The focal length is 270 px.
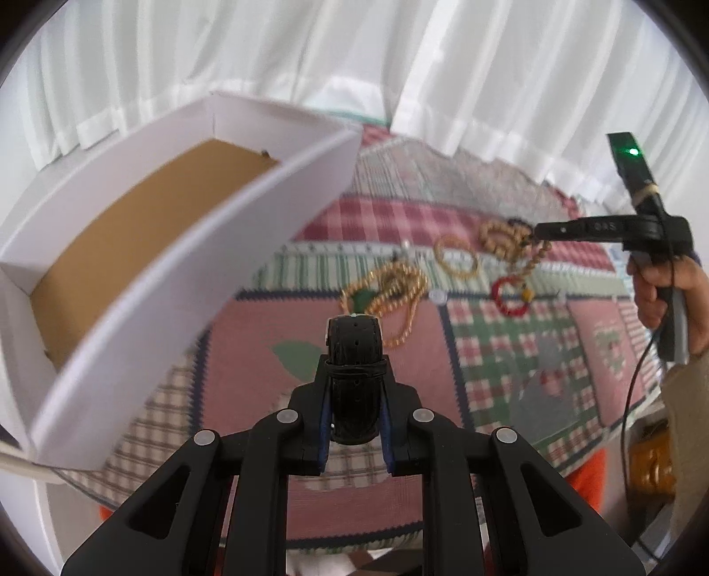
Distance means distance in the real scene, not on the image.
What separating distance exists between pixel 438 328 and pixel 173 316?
0.835 feet

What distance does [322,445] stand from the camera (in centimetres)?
6.9

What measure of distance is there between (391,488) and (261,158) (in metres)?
0.47

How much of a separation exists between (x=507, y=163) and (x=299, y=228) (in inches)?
24.35

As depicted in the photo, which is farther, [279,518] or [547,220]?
[547,220]

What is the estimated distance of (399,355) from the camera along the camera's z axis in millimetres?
258

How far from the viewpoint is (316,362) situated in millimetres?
240

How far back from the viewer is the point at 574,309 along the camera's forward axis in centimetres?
34.2

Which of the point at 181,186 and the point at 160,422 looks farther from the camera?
the point at 181,186

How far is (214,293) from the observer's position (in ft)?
0.73

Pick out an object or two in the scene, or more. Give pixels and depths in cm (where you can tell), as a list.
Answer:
- white cardboard box (191, 284): 18.5 cm
- patchwork tablecloth (510, 355): 27.9 cm
- red bead bracelet (510, 297)
- beads (534, 266)
- black leather watch strap (355, 350): 9.5 cm
- gold bead necklace (395, 293)

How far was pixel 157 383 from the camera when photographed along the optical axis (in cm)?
19.3

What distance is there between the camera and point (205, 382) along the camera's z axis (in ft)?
0.69

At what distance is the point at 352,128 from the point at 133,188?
0.36 metres

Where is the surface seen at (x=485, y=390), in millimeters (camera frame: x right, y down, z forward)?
(139, 102, 250)

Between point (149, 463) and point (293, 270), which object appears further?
point (293, 270)

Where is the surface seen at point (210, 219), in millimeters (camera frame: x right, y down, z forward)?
(-107, -55, 181)

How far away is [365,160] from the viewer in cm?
44.1
